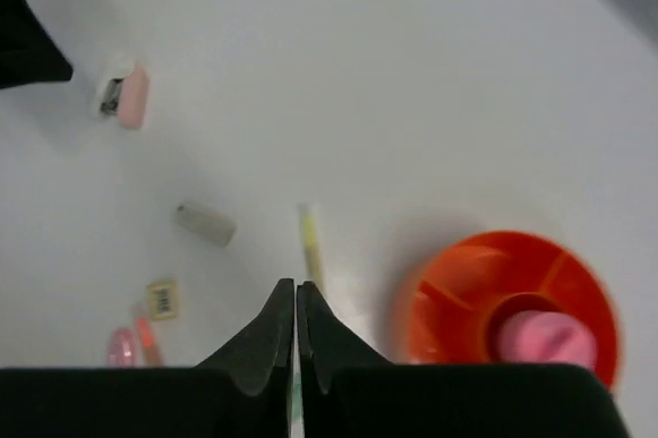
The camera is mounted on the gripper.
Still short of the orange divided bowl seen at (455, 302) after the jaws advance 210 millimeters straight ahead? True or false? False
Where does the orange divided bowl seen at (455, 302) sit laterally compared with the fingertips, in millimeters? Right 113 millimeters
